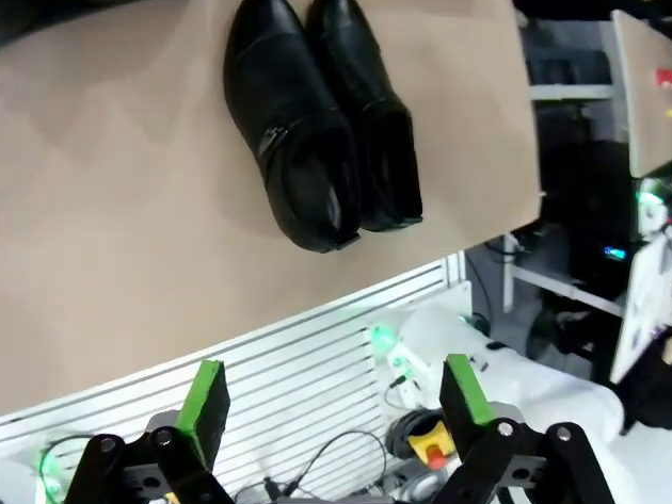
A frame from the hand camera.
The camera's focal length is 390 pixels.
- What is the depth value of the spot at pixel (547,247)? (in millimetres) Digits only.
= 2107
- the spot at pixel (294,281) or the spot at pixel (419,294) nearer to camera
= spot at pixel (294,281)
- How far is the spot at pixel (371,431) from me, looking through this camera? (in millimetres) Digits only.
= 718
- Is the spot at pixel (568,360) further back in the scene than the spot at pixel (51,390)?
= Yes.
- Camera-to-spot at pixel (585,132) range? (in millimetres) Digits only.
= 2049
